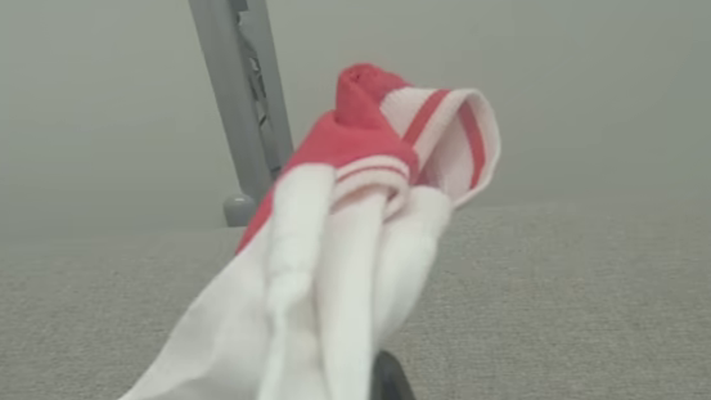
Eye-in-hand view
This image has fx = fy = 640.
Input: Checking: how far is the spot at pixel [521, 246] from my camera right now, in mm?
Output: about 372 mm
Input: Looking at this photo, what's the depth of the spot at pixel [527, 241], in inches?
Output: about 14.8 in
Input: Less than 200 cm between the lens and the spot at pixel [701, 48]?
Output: yes
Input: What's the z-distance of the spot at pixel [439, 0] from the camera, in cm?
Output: about 62.2 cm
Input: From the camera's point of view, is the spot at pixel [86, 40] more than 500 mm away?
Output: yes
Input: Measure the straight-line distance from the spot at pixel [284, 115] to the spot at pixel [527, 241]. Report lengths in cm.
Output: about 37.9 cm
